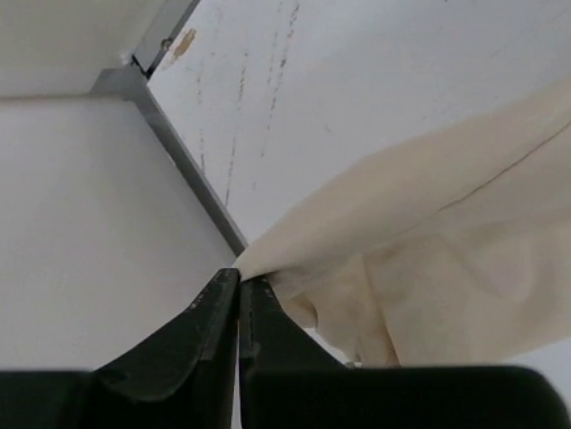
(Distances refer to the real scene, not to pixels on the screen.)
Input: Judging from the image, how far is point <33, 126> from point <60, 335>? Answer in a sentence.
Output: They're about 18.8 centimetres apart.
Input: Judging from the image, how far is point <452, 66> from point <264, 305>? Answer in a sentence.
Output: They're about 23.0 centimetres apart.
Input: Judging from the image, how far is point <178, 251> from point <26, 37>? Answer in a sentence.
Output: They're about 20.9 centimetres apart.
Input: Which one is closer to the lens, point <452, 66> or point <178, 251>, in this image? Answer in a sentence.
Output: Point <452, 66> is closest.
